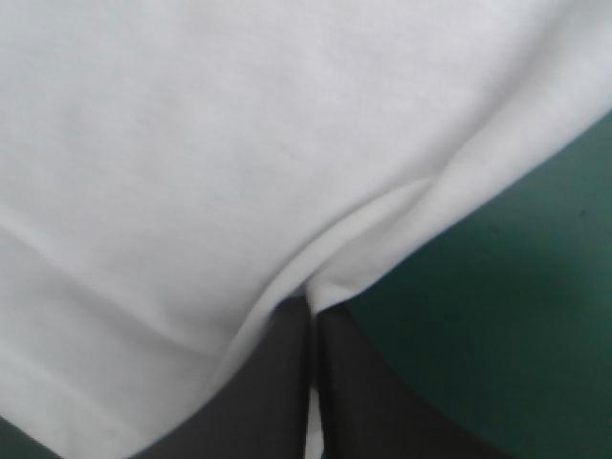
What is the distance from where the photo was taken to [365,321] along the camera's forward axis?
0.118m

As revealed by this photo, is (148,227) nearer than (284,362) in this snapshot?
No

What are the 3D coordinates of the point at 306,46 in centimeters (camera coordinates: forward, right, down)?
(10.3, 0.0, -3.5)

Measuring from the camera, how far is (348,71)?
0.103 m

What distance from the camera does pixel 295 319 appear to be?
0.103 m

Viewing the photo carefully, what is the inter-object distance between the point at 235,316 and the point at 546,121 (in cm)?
8.4

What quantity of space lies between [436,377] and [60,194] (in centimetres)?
10.5

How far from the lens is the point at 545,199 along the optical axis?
0.103 metres

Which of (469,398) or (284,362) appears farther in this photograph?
(469,398)

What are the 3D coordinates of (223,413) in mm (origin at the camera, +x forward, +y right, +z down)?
(71, -12, 31)

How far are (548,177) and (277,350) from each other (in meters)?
0.067

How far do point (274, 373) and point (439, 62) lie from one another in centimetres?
7.0

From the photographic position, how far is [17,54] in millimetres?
113

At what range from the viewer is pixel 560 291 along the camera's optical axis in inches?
4.25

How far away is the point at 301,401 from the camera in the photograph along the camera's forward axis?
0.087 m

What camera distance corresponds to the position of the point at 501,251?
0.353ft

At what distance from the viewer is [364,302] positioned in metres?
0.116

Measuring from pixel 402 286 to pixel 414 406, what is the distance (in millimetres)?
43

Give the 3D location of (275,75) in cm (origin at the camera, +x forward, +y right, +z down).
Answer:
(10.5, -0.6, -2.9)

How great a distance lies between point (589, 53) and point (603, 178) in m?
0.027
